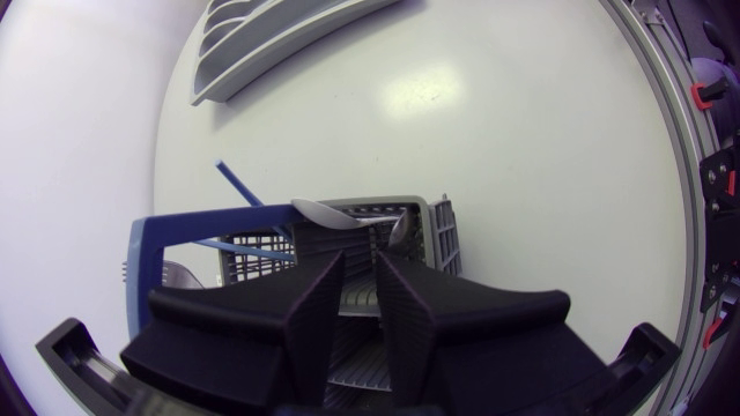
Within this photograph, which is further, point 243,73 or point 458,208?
point 243,73

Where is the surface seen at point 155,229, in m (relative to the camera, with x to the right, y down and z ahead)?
(-0.065, 0.013, 0.065)

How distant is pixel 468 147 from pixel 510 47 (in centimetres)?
12.0

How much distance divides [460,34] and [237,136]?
1.056 ft

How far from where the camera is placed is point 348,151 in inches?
10.59

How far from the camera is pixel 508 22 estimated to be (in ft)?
0.680

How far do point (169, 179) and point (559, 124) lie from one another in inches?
24.77

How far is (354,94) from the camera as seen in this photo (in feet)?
0.898

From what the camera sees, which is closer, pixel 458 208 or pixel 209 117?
pixel 458 208

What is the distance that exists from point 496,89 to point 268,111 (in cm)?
27.6

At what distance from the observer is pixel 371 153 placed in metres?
0.258

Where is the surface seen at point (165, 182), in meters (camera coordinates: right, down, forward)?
(-0.409, -0.014, 0.446)

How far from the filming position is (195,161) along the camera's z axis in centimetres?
39.5

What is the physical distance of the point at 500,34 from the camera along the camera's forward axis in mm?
211

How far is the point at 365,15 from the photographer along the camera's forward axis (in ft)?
0.922

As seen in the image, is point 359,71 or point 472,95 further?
point 359,71

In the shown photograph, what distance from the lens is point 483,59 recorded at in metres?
0.218

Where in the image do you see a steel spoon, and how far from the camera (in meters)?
(327,213), 0.127 meters
